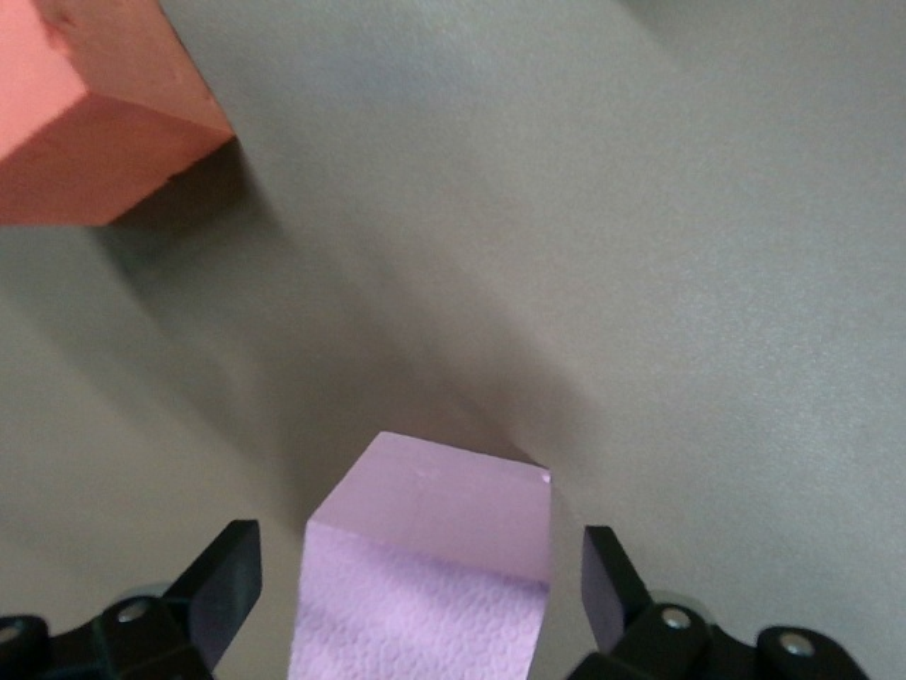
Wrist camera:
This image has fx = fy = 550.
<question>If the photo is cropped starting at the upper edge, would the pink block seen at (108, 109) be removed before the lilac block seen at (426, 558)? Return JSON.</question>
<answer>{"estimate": "yes"}</answer>
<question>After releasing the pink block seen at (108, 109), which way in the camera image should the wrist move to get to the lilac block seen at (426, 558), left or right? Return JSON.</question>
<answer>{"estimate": "right"}</answer>
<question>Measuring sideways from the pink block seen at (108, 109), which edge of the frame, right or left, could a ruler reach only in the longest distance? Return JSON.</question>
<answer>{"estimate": "right"}</answer>
